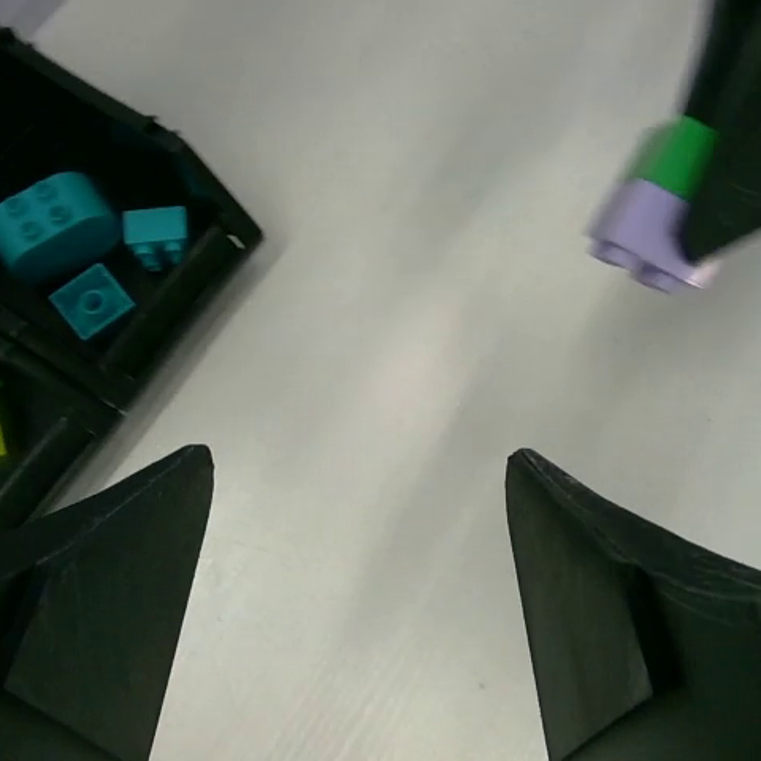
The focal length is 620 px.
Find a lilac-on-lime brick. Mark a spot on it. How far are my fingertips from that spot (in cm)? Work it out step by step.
Where the fingertips would meet: pixel (353, 461), depth ≈ 14.9 cm
Lilac-on-lime brick: pixel (634, 238), depth ≈ 17.7 cm
Forward = object depth − fingertip depth = 17.7 − 14.9 = 2.8 cm
Right of the fingertips ≈ 8.0 cm
Down from the fingertips ≈ -6.1 cm
Total distance = √(forward² + right² + down²) = √(2.8² + 8.0² + (-6.1)²) = 10.4 cm
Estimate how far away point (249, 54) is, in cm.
39.1
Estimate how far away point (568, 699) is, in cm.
9.9
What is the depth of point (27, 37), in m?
0.386
